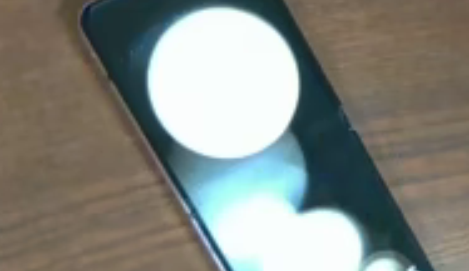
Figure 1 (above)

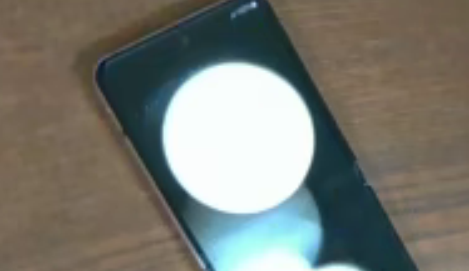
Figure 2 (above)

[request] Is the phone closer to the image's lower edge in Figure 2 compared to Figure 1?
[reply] yes
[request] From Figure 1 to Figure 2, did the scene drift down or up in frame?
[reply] down
